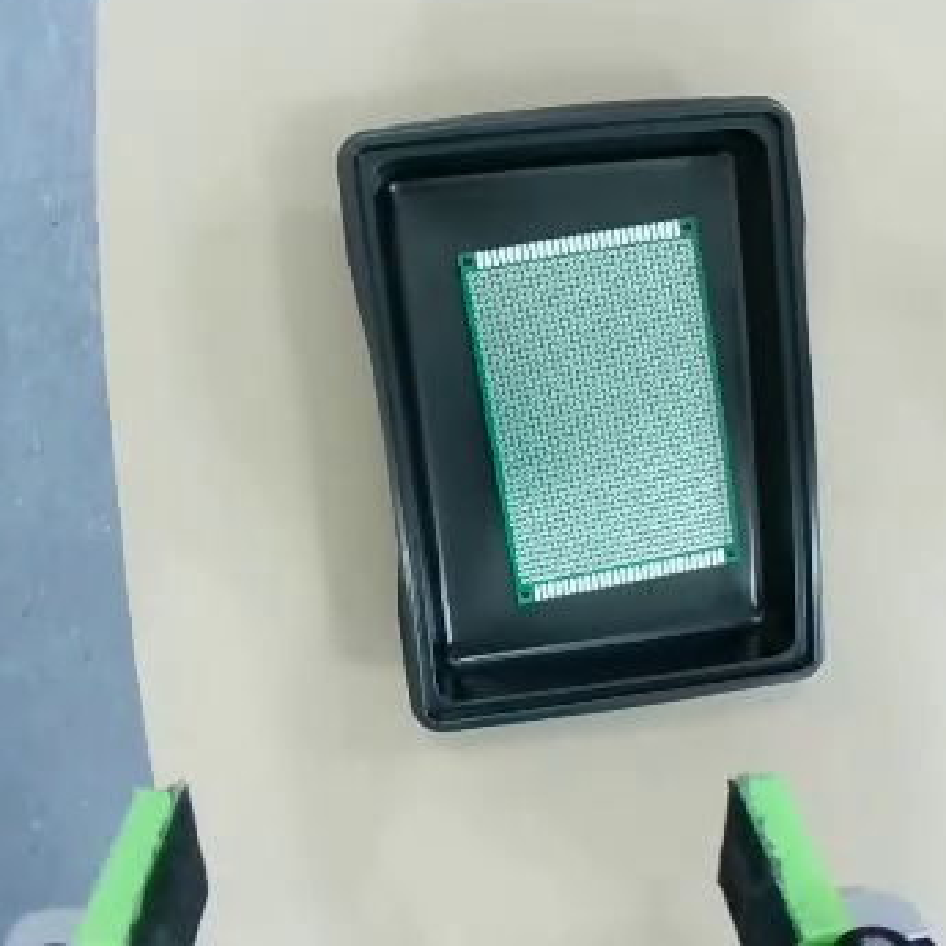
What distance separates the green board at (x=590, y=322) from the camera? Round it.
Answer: 32 cm
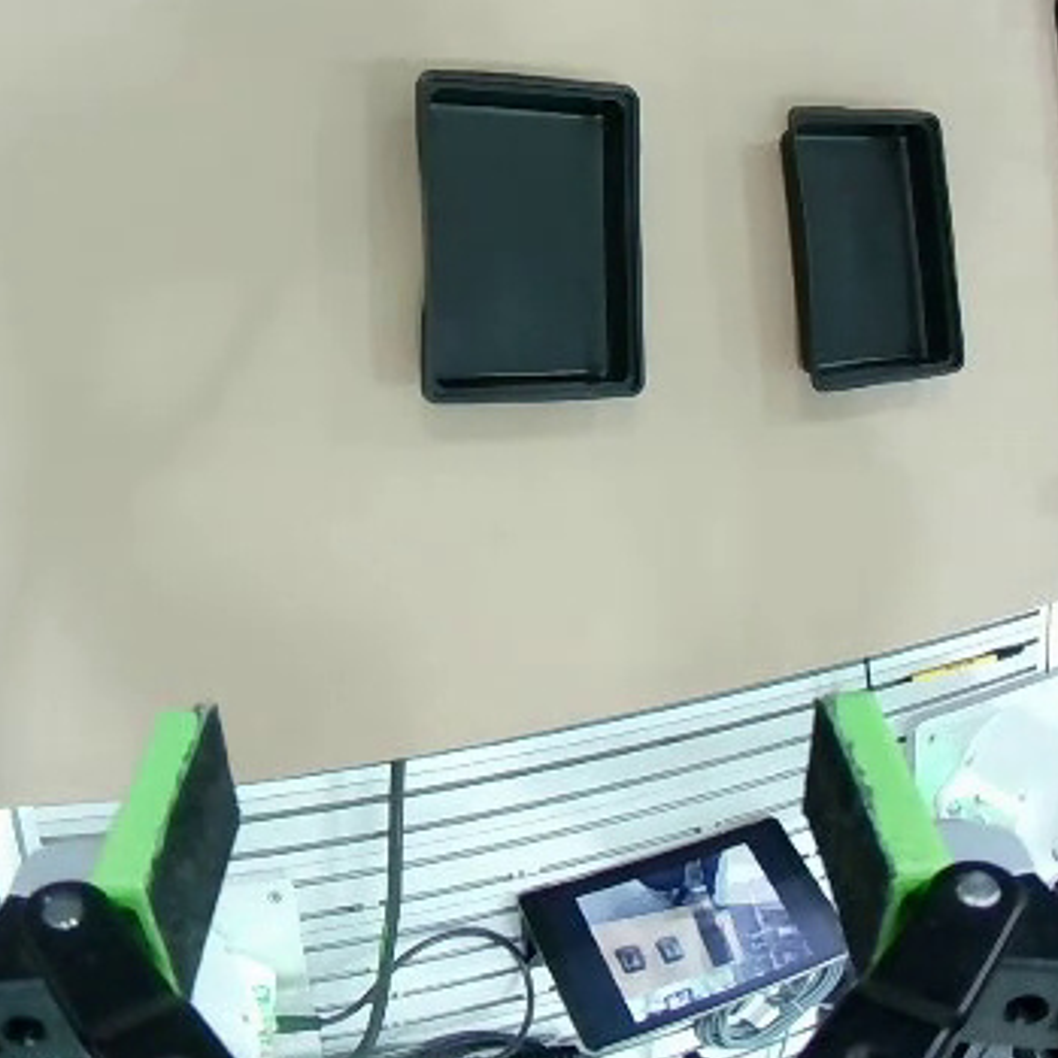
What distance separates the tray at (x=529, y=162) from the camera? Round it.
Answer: 66 cm
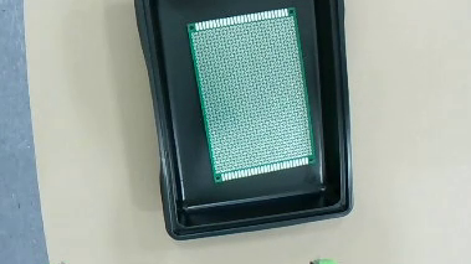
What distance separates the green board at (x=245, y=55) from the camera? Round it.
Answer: 32 cm
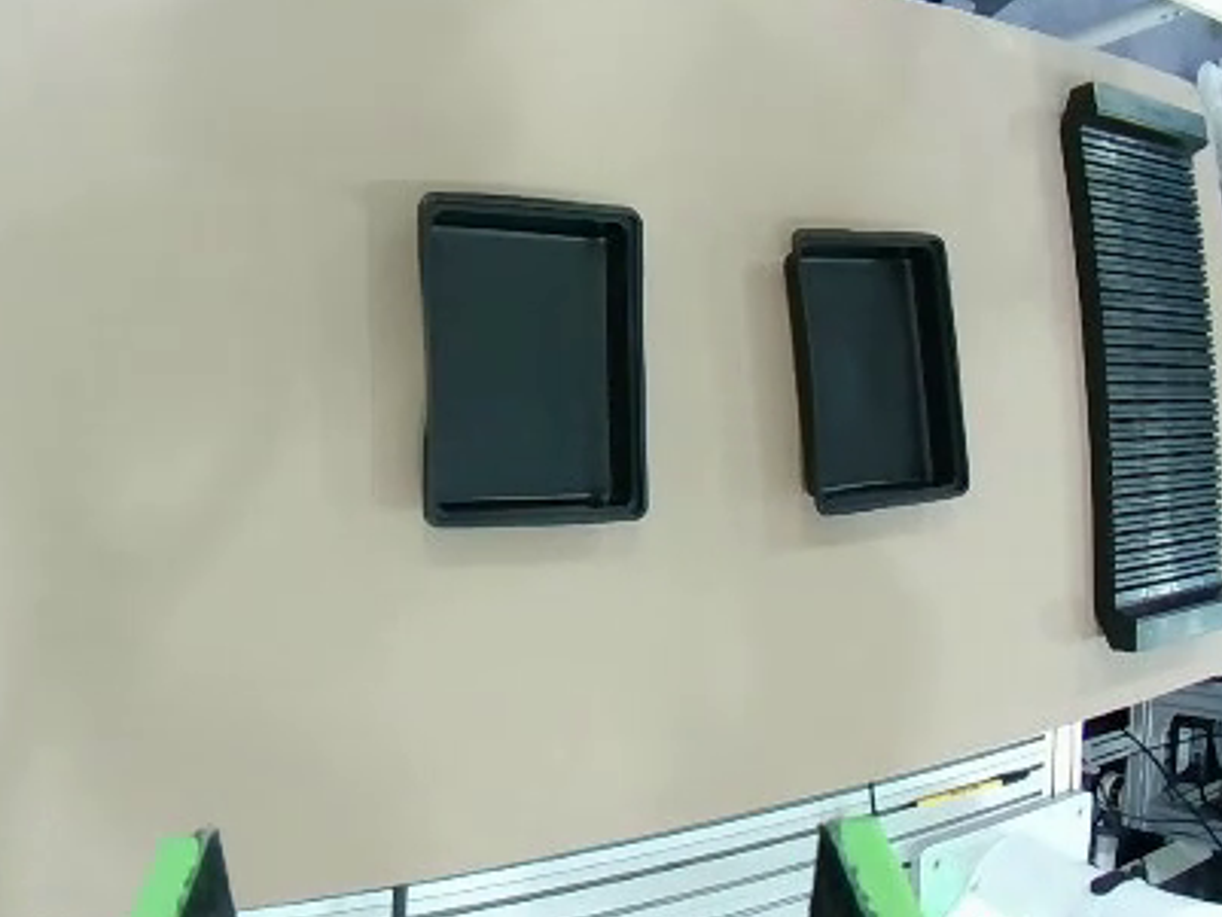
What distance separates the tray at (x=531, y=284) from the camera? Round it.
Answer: 66 cm
